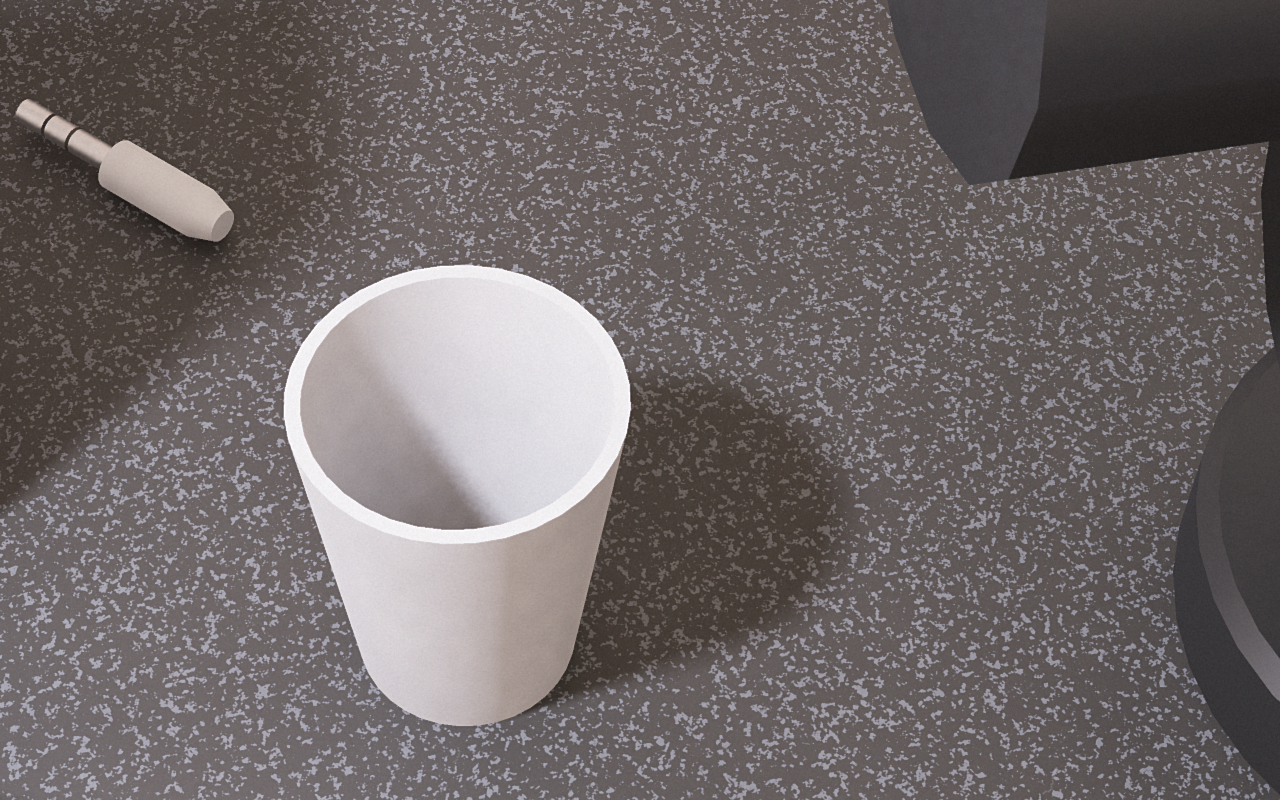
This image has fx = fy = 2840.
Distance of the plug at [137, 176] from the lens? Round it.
Roughly 67 cm
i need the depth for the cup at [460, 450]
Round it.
Roughly 60 cm
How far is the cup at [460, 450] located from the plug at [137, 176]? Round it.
Roughly 13 cm
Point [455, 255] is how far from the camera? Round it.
Roughly 67 cm
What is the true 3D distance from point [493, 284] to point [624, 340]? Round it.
Roughly 10 cm
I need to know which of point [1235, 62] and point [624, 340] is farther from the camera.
Point [624, 340]
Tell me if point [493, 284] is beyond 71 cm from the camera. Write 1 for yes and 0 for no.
0
